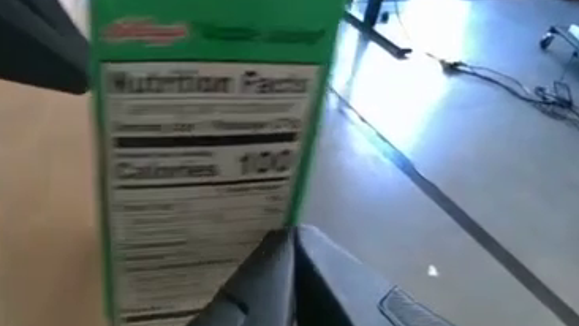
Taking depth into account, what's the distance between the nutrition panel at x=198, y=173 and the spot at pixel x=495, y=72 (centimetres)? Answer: Around 315.6 centimetres.
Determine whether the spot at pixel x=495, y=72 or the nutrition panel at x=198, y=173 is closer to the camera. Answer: The nearer one is the nutrition panel at x=198, y=173.
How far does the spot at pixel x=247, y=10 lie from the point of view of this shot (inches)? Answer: I'd say 3.1 inches.
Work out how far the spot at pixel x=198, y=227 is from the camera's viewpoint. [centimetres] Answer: Maybe 10.3 centimetres.
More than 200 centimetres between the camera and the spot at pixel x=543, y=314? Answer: No
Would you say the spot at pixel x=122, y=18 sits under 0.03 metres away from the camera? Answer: No
